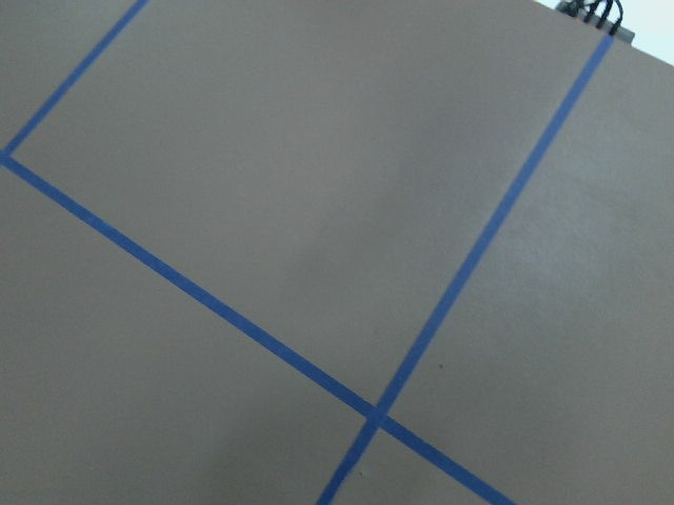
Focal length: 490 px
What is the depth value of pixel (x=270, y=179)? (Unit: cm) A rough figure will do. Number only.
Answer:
42
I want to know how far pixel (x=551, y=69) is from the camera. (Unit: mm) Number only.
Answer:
440
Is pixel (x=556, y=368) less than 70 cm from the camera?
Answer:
Yep.
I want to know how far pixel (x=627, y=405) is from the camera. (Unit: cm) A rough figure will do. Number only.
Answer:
35
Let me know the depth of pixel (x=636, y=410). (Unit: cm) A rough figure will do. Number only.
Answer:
35
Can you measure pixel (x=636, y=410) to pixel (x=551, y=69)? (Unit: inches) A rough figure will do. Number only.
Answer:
12
